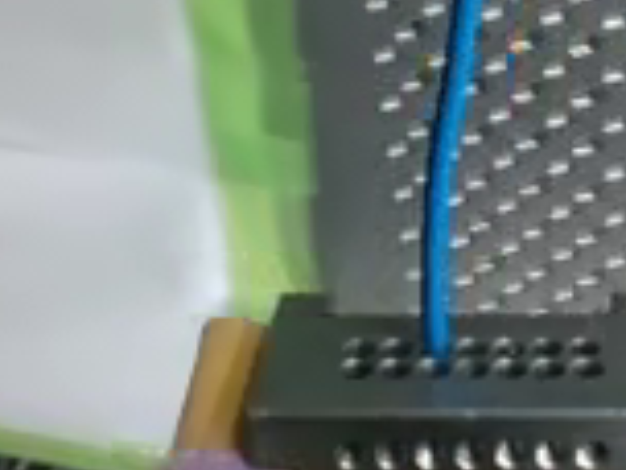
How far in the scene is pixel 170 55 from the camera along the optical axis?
1.516ft

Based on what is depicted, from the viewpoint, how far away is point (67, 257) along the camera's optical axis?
0.57 meters

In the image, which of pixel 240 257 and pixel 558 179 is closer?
pixel 558 179

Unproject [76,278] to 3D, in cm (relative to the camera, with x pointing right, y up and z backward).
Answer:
(-10.6, -1.9, -57.9)

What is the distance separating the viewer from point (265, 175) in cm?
48.3

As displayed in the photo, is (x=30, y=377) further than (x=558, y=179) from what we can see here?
Yes

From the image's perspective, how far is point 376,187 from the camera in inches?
18.25

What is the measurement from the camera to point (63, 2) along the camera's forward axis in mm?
470

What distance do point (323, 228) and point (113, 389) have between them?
184 millimetres

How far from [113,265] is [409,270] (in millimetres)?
146

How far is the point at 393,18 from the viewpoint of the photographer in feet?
1.34

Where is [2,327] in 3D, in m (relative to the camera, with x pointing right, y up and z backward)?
(-0.149, -0.045, -0.629)

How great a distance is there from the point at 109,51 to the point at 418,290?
0.15m

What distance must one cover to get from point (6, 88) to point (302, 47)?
0.14 metres

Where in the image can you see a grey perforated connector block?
(471, 368)

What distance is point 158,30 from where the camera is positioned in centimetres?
45.7

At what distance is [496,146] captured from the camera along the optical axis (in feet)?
1.40
